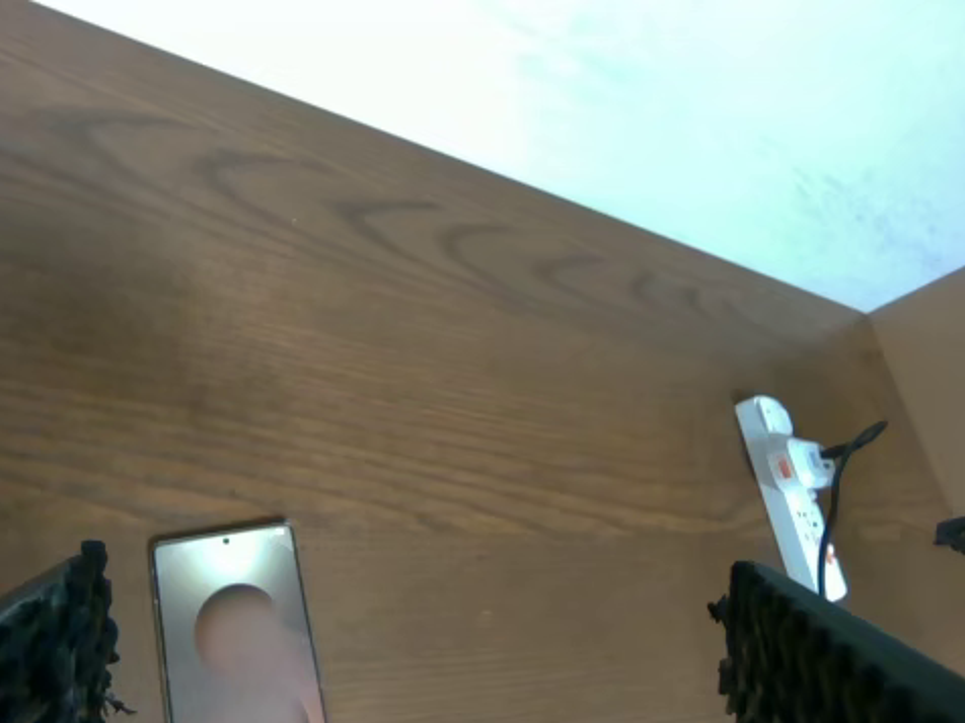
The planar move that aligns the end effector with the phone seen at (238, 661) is 102 millimeters left and 216 millimeters down.
